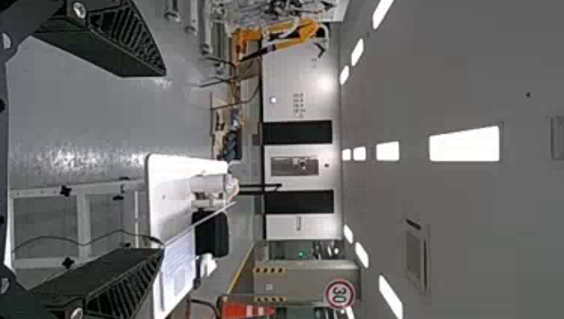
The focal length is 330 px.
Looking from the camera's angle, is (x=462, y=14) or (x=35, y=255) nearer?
(x=35, y=255)

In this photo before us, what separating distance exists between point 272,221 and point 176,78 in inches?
189.31

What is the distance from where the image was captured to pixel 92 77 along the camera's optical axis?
198.3 centimetres

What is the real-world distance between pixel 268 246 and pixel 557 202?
6.48 metres

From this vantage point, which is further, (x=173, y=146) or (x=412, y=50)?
(x=412, y=50)

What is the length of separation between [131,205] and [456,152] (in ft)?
9.20

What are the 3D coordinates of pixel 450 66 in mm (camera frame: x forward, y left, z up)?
(3091, -1604, 882)

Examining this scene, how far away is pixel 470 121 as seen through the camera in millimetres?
2781

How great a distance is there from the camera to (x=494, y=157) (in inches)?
96.54

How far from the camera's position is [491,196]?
2506 millimetres

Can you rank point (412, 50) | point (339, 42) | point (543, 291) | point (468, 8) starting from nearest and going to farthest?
point (543, 291) → point (468, 8) → point (412, 50) → point (339, 42)

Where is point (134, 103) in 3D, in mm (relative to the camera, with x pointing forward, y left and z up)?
(2482, 1126, 431)

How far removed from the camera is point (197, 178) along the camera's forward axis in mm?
1535

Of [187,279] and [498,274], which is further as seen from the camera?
[498,274]

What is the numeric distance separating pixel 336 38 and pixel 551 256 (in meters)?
6.19

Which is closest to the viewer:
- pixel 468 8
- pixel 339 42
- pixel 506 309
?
pixel 506 309

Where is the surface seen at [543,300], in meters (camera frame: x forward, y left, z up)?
(1.996, -1.624, -0.875)

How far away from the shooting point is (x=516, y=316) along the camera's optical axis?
224.7 cm

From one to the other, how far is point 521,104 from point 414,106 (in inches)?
73.04

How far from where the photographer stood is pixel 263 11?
392.6 cm

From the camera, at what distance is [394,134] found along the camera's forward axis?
4727mm

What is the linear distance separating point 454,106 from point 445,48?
603mm

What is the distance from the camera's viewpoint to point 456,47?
2961 mm
